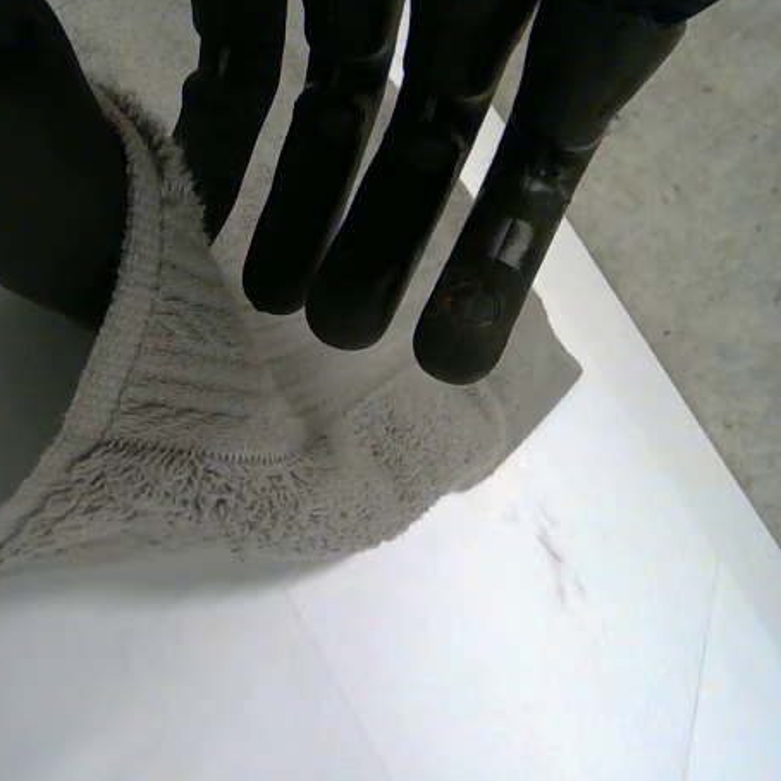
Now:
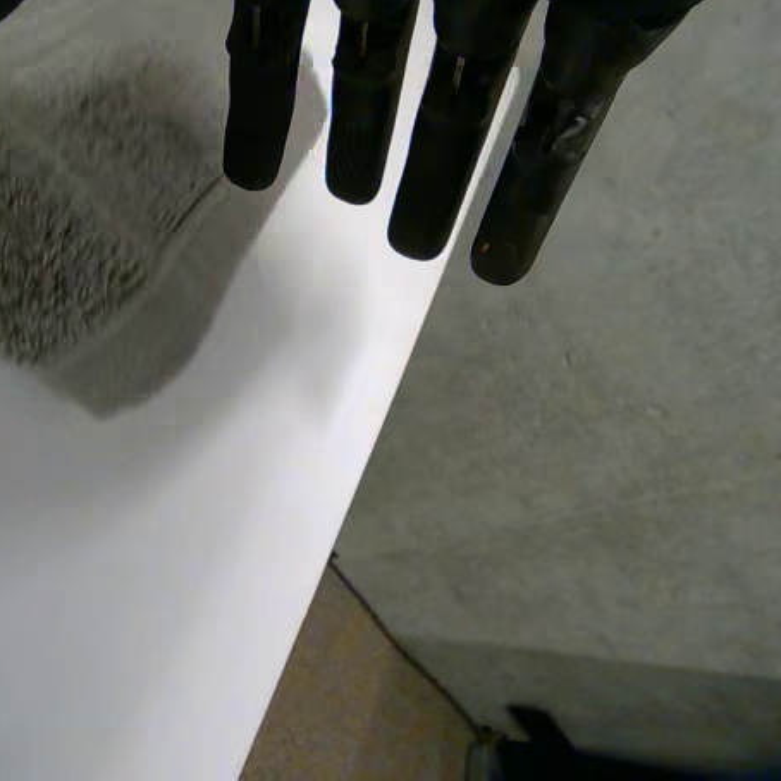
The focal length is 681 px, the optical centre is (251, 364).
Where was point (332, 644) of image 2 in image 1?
out of view
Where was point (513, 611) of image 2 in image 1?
out of view
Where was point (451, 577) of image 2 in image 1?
out of view
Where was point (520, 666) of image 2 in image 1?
out of view
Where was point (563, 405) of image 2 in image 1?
out of view
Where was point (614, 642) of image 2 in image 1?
out of view
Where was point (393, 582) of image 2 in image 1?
out of view
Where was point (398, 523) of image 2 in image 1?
out of view
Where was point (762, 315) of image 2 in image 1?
out of view
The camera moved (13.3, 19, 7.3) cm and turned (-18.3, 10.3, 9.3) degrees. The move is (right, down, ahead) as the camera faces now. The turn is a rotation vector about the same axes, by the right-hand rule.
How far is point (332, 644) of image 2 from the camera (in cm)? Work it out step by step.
In image 1: out of view, so can't triangulate
Depth by eye ~ 110.3 cm
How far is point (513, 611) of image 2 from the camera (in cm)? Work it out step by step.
In image 1: out of view, so can't triangulate
Depth by eye ~ 105.8 cm
